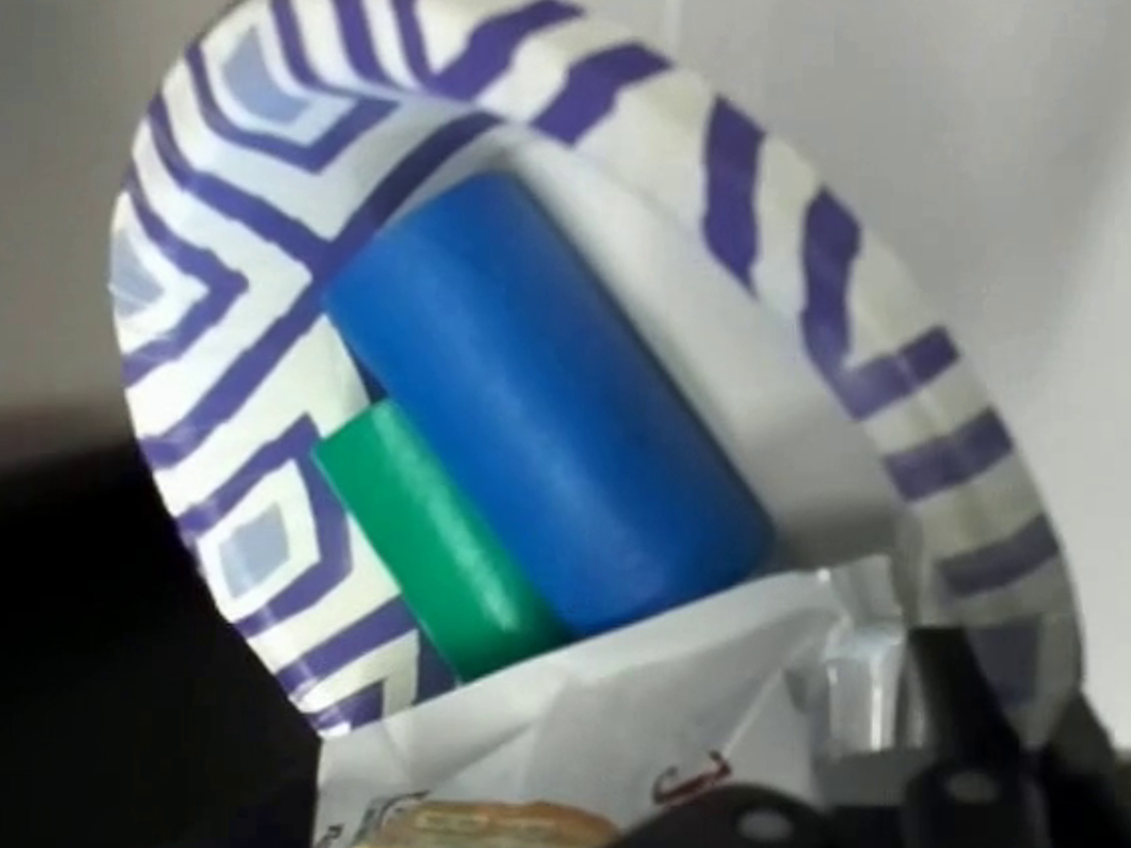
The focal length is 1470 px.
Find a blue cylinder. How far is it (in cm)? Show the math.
Pixel: (488, 331)
Endpoints: (458, 484), (642, 345)
Apparent span = sqrt((642 - 458)**2 + (484 - 345)**2) = 231 px
Physical span ~ 3.2 cm
Distance from the camera = focal length * physical span / apparent span = 1470 * 3.2 / 231 = 20.4 cm
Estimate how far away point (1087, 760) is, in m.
0.135
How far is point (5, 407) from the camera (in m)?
0.389
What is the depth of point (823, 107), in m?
0.285
